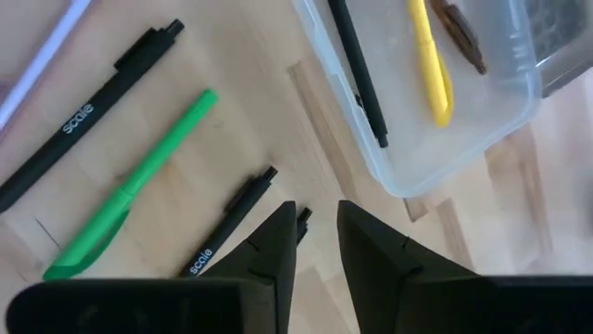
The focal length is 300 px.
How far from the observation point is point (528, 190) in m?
0.290

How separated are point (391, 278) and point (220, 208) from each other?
5.84 inches

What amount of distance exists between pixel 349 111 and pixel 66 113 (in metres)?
0.168

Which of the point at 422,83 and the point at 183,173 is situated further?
the point at 422,83

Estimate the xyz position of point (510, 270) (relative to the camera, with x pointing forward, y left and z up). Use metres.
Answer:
(0.304, -0.218, -0.105)

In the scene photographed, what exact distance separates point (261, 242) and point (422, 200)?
0.210 m

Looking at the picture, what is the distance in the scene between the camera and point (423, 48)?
20.8 cm

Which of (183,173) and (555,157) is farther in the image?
(555,157)

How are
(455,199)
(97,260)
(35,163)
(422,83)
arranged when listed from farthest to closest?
1. (455,199)
2. (422,83)
3. (97,260)
4. (35,163)

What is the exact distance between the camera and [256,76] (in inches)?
7.30

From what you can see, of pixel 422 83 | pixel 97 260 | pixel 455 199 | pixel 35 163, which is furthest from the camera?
pixel 455 199

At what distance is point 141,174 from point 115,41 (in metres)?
0.072

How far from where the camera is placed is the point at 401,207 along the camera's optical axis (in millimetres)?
244

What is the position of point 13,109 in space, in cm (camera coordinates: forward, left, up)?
(14.8, 14.1, 2.9)

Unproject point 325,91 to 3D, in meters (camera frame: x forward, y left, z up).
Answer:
(0.203, -0.019, 0.051)

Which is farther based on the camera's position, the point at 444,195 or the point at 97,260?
the point at 444,195

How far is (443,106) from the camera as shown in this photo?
0.221 meters

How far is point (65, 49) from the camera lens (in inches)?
5.99

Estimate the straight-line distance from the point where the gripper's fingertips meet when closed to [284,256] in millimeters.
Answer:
44

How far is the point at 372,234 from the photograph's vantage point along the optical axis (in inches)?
3.09

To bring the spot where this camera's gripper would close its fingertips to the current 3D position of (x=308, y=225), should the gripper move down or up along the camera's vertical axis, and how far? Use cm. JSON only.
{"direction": "down", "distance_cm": 2.4}

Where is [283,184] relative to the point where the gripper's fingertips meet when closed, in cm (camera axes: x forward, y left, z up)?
(9.7, 2.0, 0.7)

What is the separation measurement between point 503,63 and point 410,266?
254 millimetres

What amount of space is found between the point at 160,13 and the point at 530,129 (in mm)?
314

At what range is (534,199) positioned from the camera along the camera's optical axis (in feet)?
0.968

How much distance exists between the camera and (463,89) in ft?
0.784

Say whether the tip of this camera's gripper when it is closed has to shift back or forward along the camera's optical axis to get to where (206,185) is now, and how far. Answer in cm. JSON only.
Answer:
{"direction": "forward", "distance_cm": 8.1}
